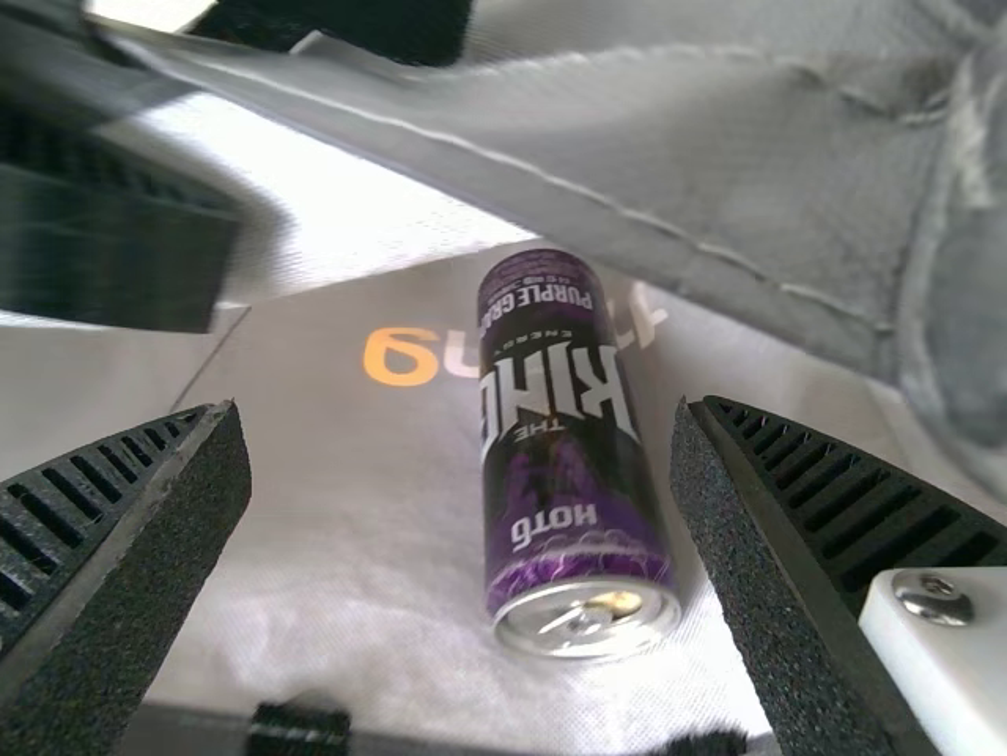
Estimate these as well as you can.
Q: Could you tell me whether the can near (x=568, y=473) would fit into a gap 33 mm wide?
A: no
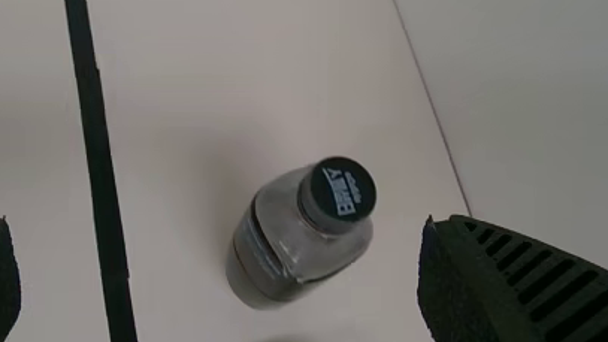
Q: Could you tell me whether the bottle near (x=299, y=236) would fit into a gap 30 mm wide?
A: no
